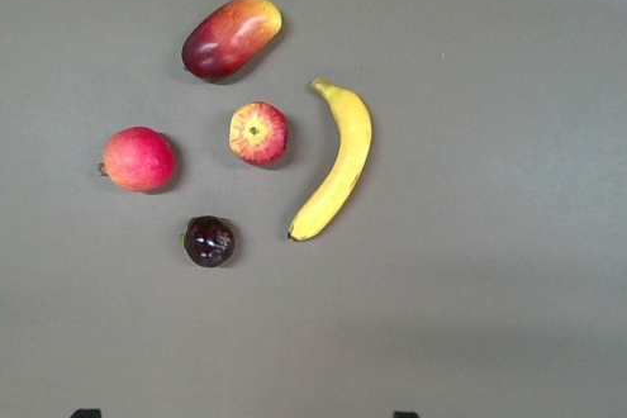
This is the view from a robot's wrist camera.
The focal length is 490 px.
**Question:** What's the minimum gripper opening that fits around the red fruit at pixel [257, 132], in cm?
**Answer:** roughly 6.2 centimetres

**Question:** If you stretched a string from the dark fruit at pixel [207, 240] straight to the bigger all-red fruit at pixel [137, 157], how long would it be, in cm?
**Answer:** Approximately 12.0 centimetres.

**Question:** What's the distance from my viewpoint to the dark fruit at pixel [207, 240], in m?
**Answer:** 0.565 metres from the camera.

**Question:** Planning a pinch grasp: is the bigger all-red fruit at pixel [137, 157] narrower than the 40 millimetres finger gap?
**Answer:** No.

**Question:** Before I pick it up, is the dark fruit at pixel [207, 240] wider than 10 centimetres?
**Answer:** No.

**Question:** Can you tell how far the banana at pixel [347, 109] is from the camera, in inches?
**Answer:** Maybe 21.9 inches.

